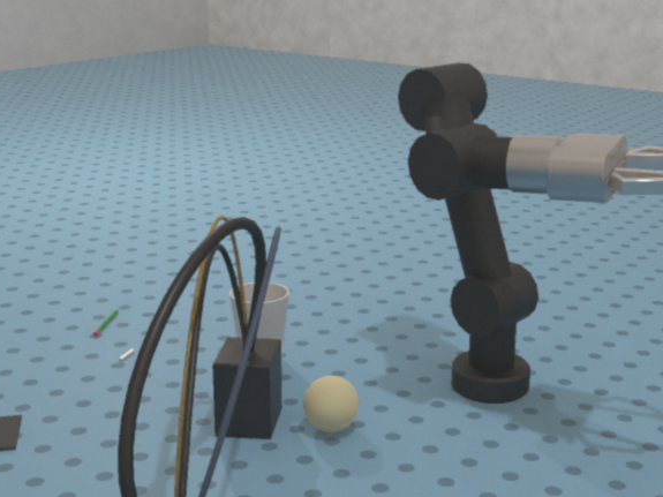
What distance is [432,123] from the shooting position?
47.99 inches

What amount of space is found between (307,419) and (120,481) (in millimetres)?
420

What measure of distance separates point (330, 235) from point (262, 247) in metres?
0.84

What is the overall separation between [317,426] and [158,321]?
357 millimetres

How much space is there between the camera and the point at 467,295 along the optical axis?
4.209ft

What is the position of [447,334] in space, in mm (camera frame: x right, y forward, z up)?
(173, 1515, -128)

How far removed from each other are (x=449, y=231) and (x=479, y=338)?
729mm

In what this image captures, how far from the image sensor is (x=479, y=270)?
1.28 m

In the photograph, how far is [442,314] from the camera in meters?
1.59

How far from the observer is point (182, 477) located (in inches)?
36.91

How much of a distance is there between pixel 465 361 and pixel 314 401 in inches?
9.48

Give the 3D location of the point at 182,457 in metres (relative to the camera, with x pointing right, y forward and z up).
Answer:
(-0.136, 0.946, -0.191)

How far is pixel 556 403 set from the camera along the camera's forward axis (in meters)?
1.30

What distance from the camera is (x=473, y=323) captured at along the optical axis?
1286 mm

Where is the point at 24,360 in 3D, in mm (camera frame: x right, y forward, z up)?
(-423, 1435, -154)

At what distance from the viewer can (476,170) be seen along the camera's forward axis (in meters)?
1.15

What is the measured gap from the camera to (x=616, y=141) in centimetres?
110.8

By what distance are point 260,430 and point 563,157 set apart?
0.47 m
